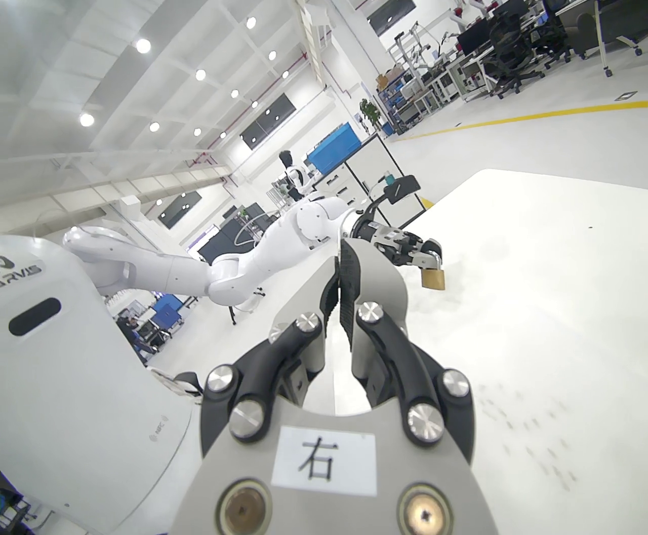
Input: Q: distance between pixel <116, 306> and the padlock located at <435, 279> in meters? Just the number.
Output: 6.53
Input: Pixel <584, 169> to pixel <428, 35>, how far in meters? Just the number.
Output: 5.80
Input: Along the viewing direction, how far away is the padlock located at <435, 279> in meters? Just the number.
Output: 0.46
Input: Which is nearest the camera out of pixel <584, 169> and pixel <423, 18>?
Output: pixel <584, 169>
